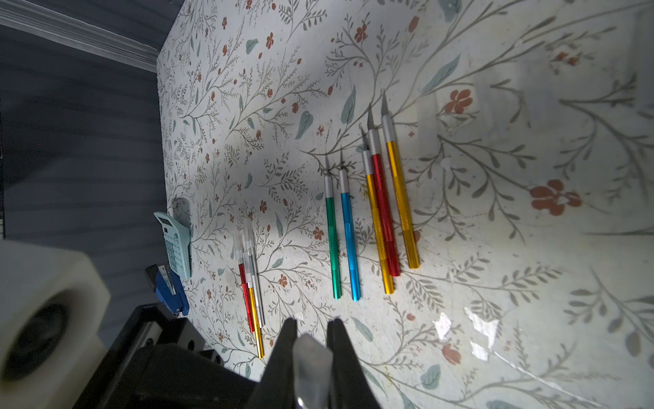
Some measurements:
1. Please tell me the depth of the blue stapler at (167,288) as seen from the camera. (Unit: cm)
55.5 centimeters
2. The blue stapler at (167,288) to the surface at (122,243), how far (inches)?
6.9 inches
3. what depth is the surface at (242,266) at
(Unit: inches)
13.7 inches
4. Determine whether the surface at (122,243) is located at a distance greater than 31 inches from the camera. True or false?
False
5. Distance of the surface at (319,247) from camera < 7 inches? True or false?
False
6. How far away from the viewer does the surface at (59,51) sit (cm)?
56.2 centimeters
